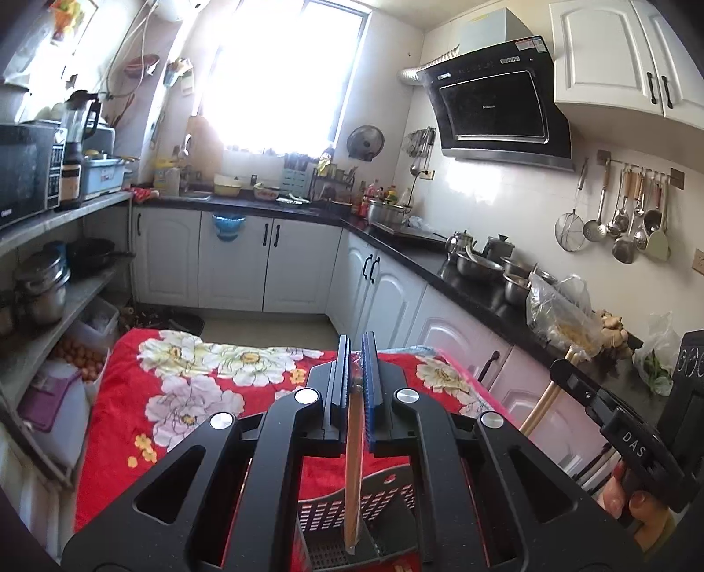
the spot at pixel (171,85) camera depth ... 117.6 centimetres
the spot at pixel (467,313)/the spot at pixel (327,65) closer to camera ... The spot at pixel (467,313)
the spot at pixel (422,255) depth from viewpoint ... 106.9 centimetres
distance camera to the spot at pixel (203,264) ... 138.3 centimetres
camera range to the spot at pixel (345,271) ... 155.6 centimetres
